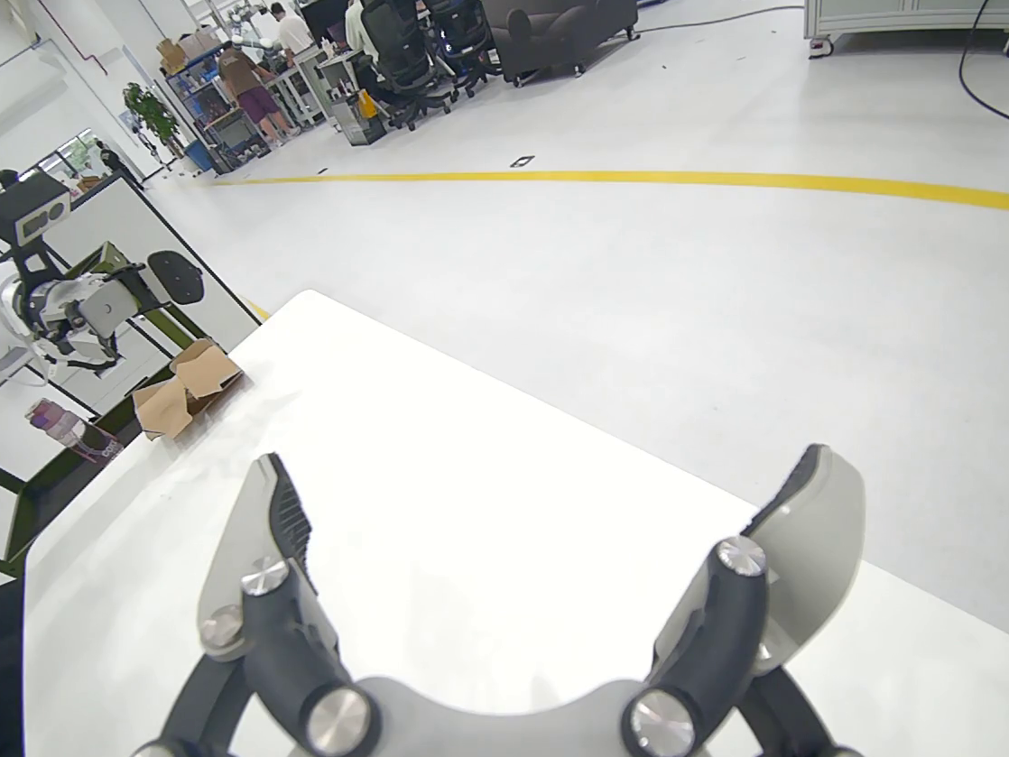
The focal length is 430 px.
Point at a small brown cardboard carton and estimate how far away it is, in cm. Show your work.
Position in the image: (204, 370)
Endpoints: (142, 426), (223, 352)
Size in the image = sqrt((223 - 142)^2 + (426 - 352)^2) = 110 px
Actual size: about 14.8 cm
Depth = focal length * actual size / size in the image = 430 * 14.8 / 110 = 57.9 cm
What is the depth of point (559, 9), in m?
2.100
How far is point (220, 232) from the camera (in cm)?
279.8
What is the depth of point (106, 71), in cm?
374.7
